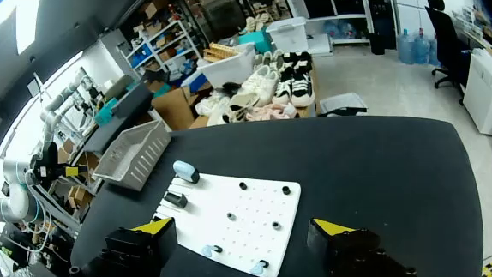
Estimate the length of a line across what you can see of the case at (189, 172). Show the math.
Real size ≈ 5.7 cm
Edge pixels: (173, 167), (199, 176)
Size in pixels = √((199 - 173)² + (176 - 167)²) = 28 px
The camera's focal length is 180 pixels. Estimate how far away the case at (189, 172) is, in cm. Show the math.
Distance from the camera = focal length · real size / size in pixels = 180 · 5.7 / 28 = 36.6 cm
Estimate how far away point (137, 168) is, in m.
0.461
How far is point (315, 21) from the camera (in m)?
2.235
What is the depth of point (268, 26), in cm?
122.4
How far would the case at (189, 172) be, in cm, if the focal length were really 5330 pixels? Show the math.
Distance from the camera = focal length · real size / size in pixels = 5330 · 5.7 / 28 = 1085.0 cm
